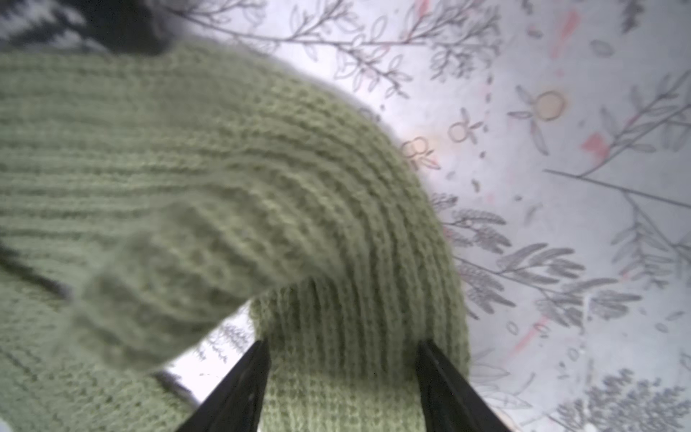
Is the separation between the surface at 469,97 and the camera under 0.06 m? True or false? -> false
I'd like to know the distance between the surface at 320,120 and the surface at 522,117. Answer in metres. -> about 0.065 m
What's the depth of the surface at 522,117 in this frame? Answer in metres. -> about 0.077 m
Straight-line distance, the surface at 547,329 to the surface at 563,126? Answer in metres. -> about 0.068 m
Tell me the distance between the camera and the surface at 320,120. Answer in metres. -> about 0.082 m
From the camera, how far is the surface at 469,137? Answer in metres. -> about 0.080 m
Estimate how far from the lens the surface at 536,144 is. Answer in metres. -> about 0.079 m
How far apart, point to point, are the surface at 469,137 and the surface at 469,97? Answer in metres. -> about 0.012 m
